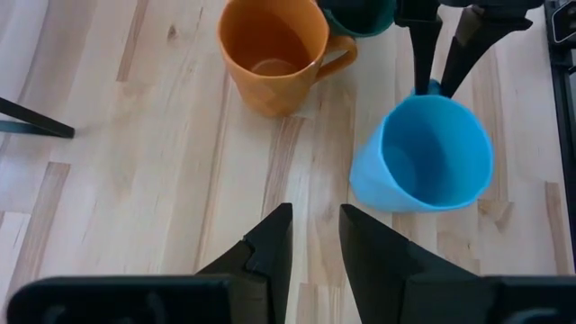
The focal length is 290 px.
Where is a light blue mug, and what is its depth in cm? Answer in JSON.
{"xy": [423, 165], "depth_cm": 28.1}
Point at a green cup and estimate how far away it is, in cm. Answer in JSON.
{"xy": [363, 22], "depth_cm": 24.1}
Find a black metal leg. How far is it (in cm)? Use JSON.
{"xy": [40, 125], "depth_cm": 25.7}
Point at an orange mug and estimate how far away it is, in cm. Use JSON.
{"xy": [276, 40], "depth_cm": 29.3}
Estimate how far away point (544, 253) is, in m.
0.292
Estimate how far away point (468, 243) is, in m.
0.291
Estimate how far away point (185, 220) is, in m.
0.284
